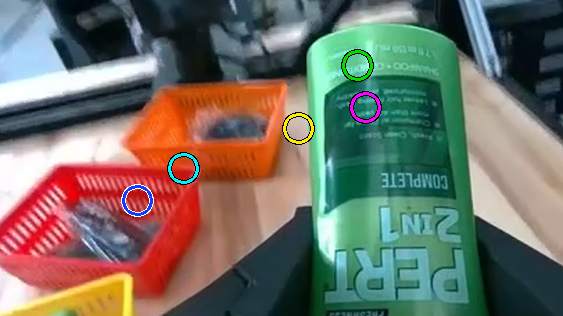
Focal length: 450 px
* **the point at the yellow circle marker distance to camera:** 0.717 m.
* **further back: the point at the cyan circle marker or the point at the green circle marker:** The point at the cyan circle marker.
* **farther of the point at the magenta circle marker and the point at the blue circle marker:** The point at the blue circle marker.
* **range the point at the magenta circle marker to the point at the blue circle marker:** 0.512 m.
